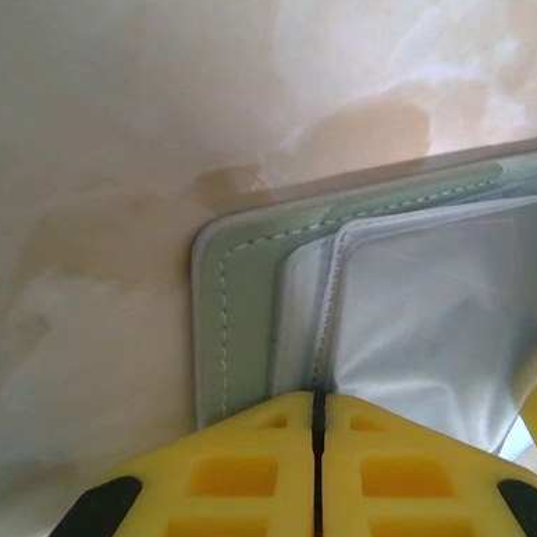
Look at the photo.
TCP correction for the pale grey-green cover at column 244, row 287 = 1 centimeter left / 3 centimeters up.
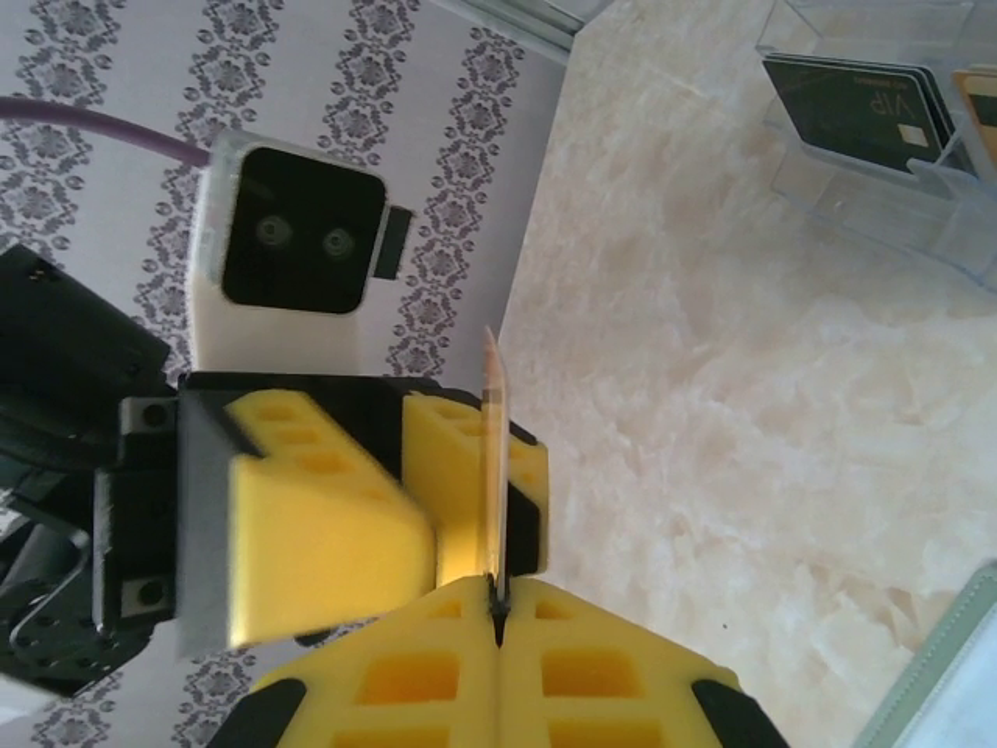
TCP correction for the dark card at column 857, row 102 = 13 centimeters right / 7 centimeters up.
